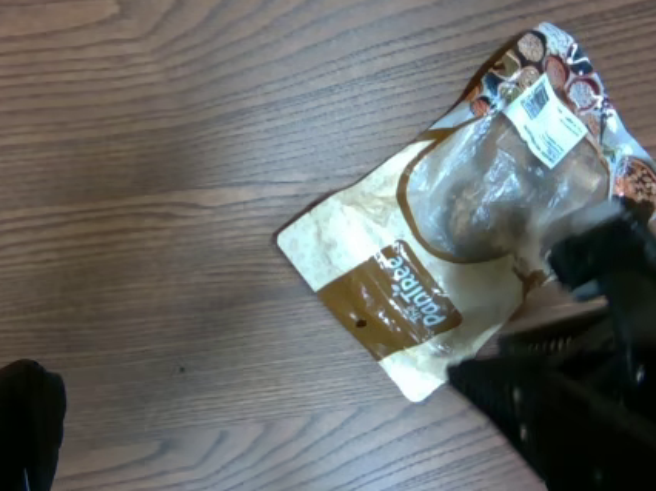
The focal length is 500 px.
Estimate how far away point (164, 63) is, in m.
0.314
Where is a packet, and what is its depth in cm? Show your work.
Pixel: (418, 247)
Edges: (339, 319), (613, 108)
Span in pixels = √((613 - 339)² + (319 - 108)²) = 346 px
Actual span ≈ 23.3 cm
Depth = focal length × actual span / span in pixels = 500 × 23.3 / 346 = 33.7 cm
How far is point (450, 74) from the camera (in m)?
0.334
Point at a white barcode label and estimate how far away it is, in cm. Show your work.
Pixel: (550, 128)
Edges: (522, 93), (568, 151)
Span in pixels = √((568 - 522)² + (151 - 93)²) = 74 px
Actual span ≈ 4.8 cm
Depth = focal length × actual span / span in pixels = 500 × 4.8 / 74 = 32.4 cm
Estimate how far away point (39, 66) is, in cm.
30.6
